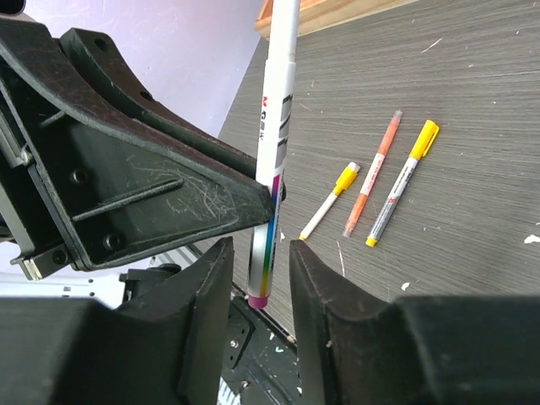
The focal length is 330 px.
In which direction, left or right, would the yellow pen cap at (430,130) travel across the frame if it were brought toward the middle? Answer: left
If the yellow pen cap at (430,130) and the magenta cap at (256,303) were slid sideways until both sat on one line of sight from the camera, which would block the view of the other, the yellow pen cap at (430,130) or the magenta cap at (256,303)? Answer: the magenta cap
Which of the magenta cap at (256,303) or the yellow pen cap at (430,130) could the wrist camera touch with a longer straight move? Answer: the yellow pen cap
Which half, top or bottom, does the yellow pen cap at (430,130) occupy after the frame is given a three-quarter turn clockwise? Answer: top
